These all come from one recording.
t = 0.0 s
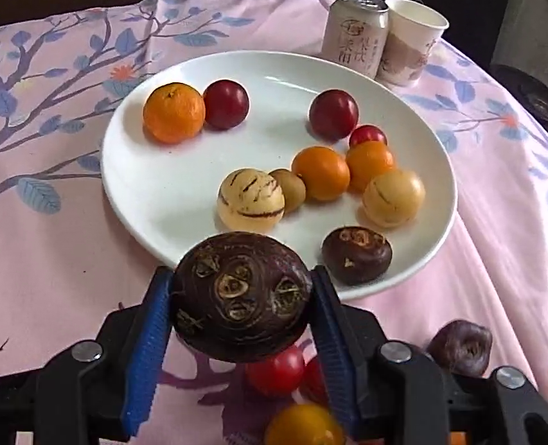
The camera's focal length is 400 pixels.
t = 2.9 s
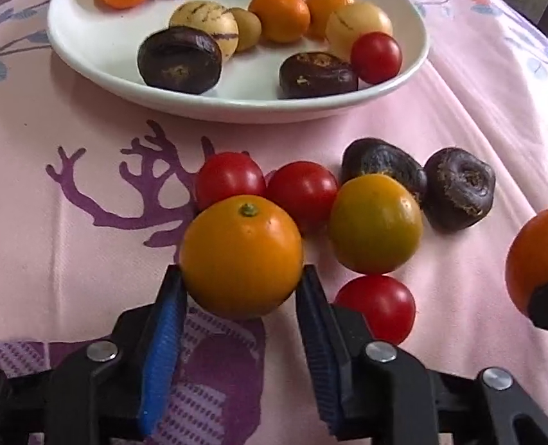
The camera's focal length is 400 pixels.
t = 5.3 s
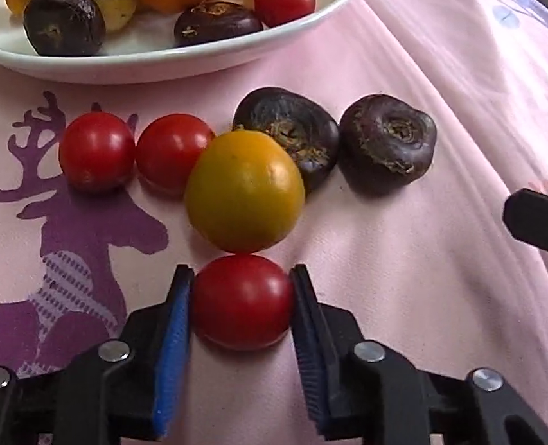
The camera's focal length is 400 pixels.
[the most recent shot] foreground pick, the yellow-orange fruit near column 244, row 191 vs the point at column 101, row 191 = yellow-orange fruit near column 244, row 191
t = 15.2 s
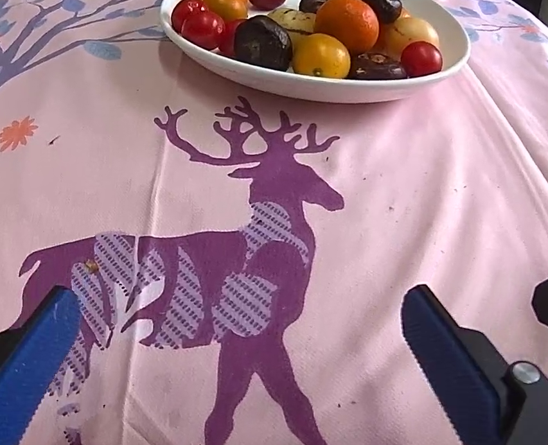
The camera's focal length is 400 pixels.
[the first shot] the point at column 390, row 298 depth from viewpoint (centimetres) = 24.4
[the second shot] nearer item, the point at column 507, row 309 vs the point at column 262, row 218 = point at column 262, row 218
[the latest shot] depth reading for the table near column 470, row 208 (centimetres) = 20.9
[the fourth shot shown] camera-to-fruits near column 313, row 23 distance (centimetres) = 25.1
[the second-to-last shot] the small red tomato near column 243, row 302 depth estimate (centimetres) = 10.5
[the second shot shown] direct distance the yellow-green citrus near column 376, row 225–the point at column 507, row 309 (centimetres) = 9.6
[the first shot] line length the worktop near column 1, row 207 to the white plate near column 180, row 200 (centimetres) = 13.4
